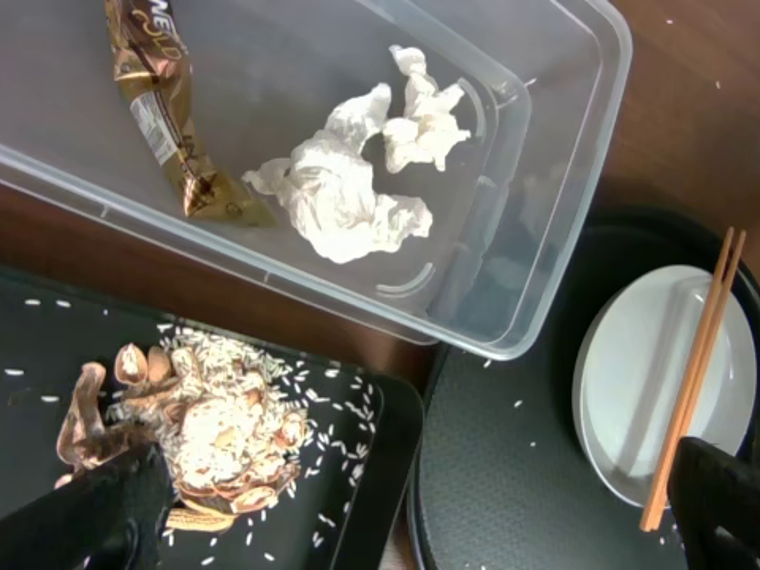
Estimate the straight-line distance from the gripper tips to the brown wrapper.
roughly 234 millimeters
